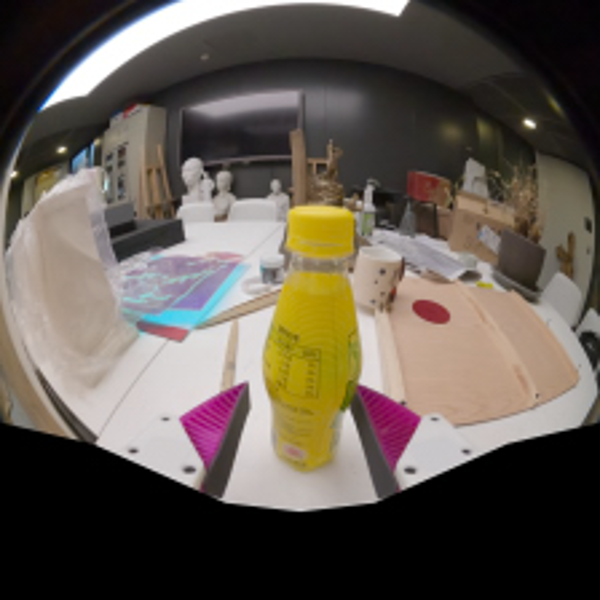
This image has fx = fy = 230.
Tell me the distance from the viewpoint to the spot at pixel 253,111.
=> 191.5 centimetres
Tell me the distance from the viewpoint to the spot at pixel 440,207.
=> 183.2 centimetres
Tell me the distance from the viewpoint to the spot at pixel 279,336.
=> 11.9 centimetres
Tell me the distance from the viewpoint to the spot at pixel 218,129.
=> 203.2 centimetres
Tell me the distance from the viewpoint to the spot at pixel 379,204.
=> 224.2 centimetres
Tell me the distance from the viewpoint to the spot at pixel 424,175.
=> 177.6 centimetres
